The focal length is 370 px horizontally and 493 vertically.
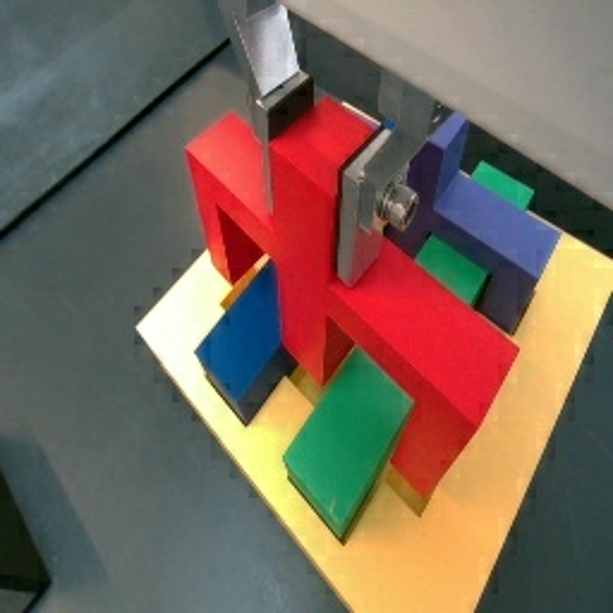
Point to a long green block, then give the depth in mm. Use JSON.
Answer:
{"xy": [355, 439], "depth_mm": 184}

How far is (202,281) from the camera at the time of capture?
26.8cm

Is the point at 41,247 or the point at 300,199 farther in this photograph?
the point at 41,247

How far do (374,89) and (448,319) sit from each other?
0.976 ft

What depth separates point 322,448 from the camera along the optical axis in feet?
0.60

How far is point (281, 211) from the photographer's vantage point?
0.489 feet

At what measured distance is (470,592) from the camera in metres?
0.18

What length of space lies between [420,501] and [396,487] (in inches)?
0.58

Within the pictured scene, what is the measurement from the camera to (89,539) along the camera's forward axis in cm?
25.4

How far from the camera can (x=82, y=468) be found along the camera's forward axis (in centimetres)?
27.5

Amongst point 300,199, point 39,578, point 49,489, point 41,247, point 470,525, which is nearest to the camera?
point 300,199

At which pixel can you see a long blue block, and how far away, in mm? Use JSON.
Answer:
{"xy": [245, 343], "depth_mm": 212}

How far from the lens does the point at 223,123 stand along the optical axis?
0.635ft

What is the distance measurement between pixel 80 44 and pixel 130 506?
380mm

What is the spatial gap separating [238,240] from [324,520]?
125 millimetres

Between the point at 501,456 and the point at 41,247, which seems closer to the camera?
the point at 501,456

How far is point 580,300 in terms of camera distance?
0.764ft

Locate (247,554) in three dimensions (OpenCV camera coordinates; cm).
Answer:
(-3.4, 12.1, 24.2)

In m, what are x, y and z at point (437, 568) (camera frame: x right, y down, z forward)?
(0.067, 0.097, 0.181)
